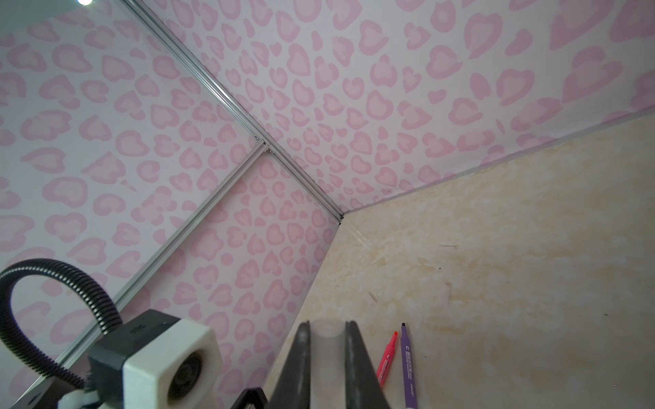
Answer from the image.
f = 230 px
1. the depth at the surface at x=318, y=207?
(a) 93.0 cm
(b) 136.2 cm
(a)
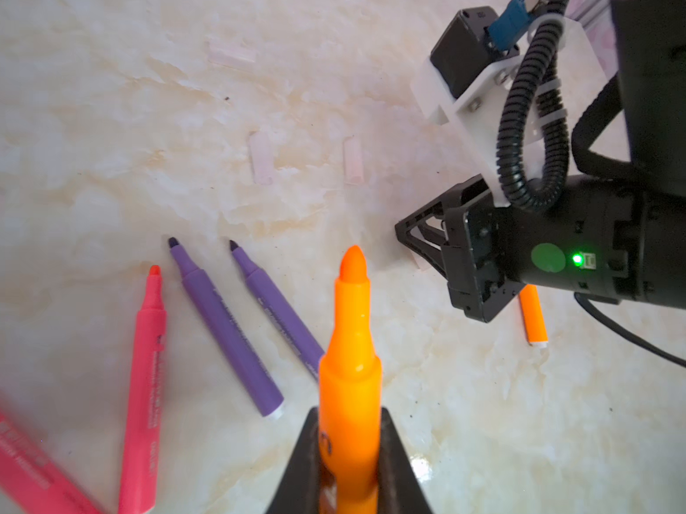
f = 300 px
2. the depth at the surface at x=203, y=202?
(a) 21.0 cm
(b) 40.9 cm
(a)
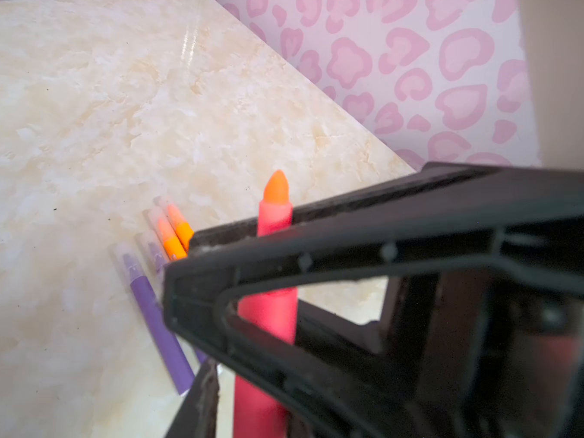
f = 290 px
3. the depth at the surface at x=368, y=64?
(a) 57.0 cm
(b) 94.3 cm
(a)
